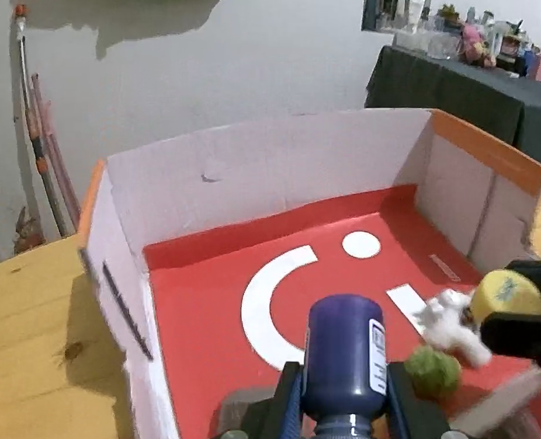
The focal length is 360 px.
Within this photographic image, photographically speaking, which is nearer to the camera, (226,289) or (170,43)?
(226,289)

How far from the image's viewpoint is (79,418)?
0.622ft

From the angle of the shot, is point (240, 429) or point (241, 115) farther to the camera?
point (241, 115)

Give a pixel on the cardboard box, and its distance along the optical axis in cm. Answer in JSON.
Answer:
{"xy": [250, 170], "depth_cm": 27.9}

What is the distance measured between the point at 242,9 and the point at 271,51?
0.186 meters

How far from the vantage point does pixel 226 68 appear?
44.26 inches

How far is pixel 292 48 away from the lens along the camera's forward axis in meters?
1.147

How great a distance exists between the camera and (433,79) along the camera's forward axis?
0.984 m

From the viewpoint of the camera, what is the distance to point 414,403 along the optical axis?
0.081m

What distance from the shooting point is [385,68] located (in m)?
1.211

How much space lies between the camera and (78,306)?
274 millimetres

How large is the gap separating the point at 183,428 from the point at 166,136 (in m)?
1.129

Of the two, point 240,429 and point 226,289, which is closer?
point 240,429

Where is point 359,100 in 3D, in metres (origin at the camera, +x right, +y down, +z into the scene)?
(0.328, -0.478, 1.334)

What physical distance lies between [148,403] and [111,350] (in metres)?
0.085

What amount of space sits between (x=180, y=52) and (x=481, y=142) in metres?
1.044

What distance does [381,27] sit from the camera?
119.3cm

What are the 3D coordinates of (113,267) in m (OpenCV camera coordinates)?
(-0.093, 0.024, 0.196)
